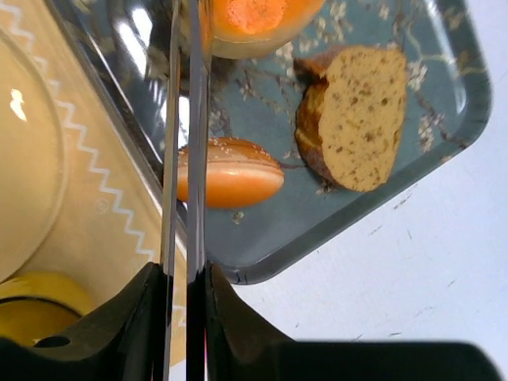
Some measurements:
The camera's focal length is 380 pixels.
**Question:** In the real world, how wide is the bread located at (x=351, y=110)? (in mm)
**Answer:** about 88 millimetres

**Question:** How far back from the lens is the bread located at (x=351, y=110)? (in mm)
**Answer:** about 295 millimetres

